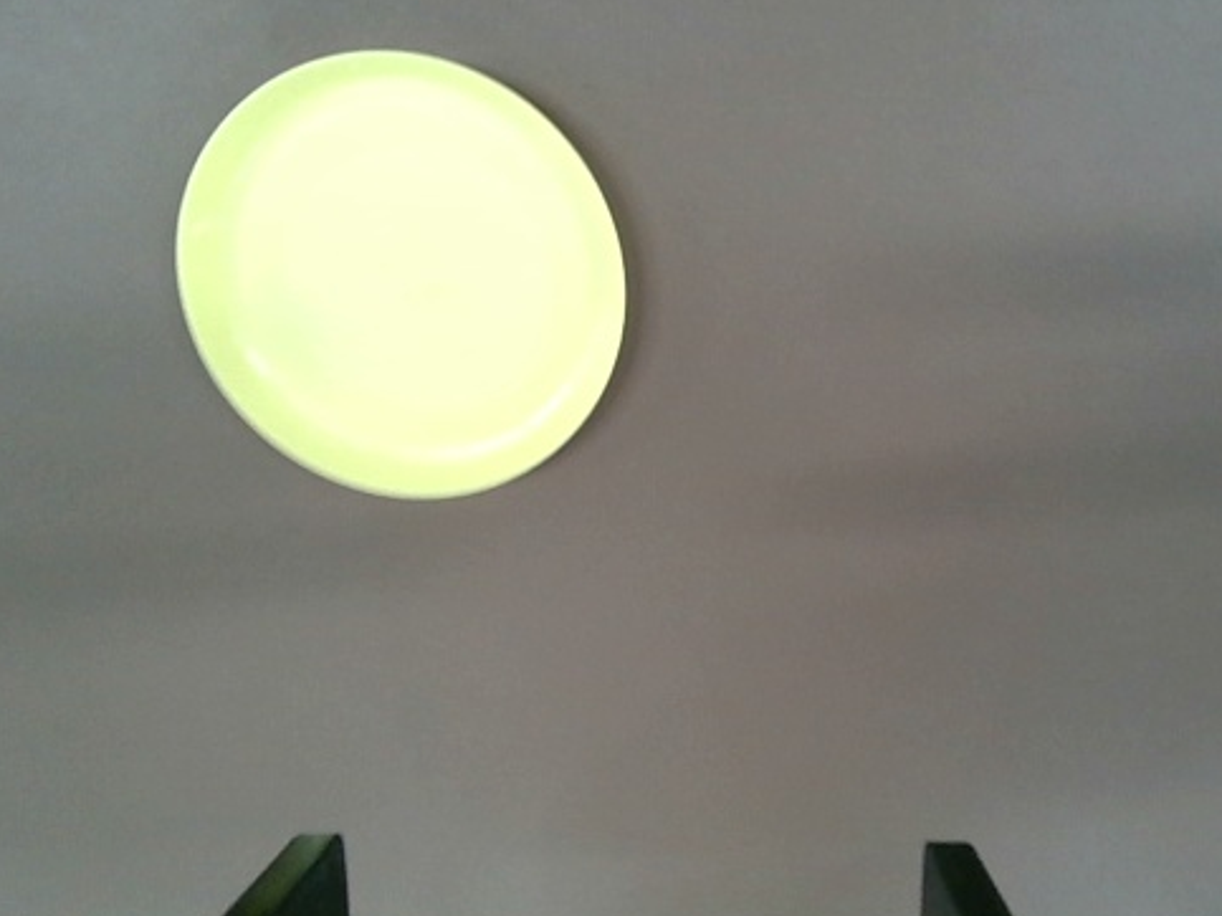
For the yellow plate, the width is 18.7 cm.
Relative to the camera, the yellow plate sits at a depth of 42.1 cm.
